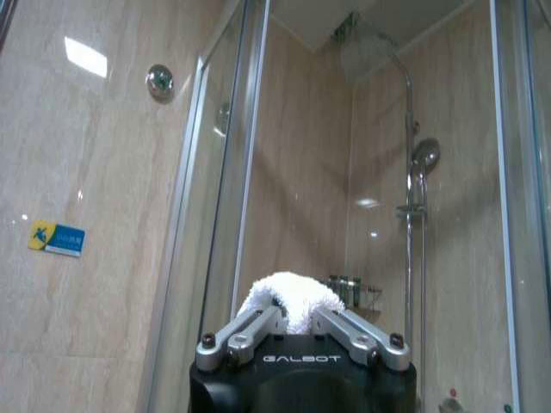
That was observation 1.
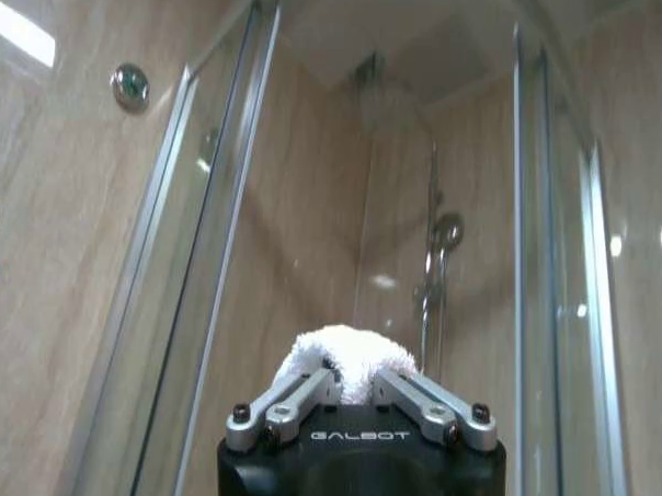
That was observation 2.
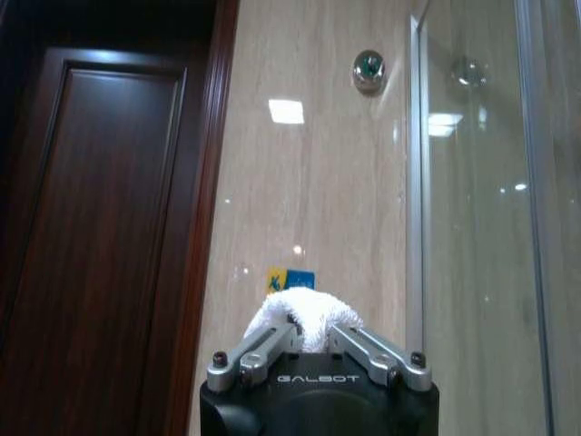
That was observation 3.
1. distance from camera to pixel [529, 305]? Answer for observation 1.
47.5 centimetres
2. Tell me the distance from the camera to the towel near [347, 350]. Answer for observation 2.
18.5 centimetres
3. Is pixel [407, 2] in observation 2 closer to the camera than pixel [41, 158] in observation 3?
No
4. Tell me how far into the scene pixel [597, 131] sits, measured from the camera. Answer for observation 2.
97.6 centimetres
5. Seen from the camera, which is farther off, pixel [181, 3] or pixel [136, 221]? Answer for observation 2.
Pixel [181, 3]
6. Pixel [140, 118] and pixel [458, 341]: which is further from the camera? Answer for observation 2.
Pixel [458, 341]
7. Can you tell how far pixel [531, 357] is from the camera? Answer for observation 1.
46.0 centimetres
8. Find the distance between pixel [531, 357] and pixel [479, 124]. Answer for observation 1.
72.5 centimetres
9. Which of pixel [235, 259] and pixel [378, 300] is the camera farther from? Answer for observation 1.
Pixel [378, 300]
